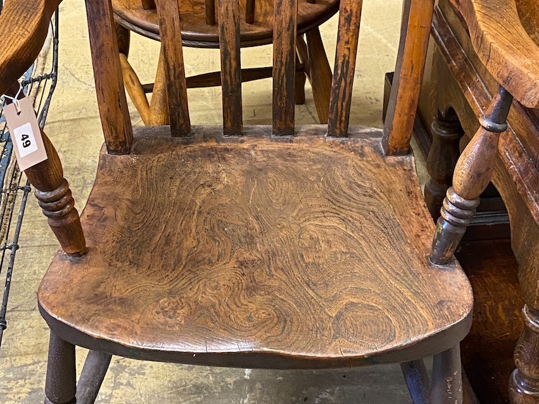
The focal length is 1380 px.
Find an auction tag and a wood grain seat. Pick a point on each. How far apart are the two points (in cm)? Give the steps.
Auction tag: at (25, 133), depth ≈ 151.8 cm
Wood grain seat: at (255, 256), depth ≈ 166.6 cm
Gap across the image ≈ 29.6 cm
Depth gap = 166.6 - 151.8 = 14.8 cm
Distance = √(gap across the image² + depth gap²) = √(29.6² + 14.8²) = 33.1 cm
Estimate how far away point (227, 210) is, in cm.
174.5
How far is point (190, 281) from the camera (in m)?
1.62
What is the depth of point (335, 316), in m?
1.57
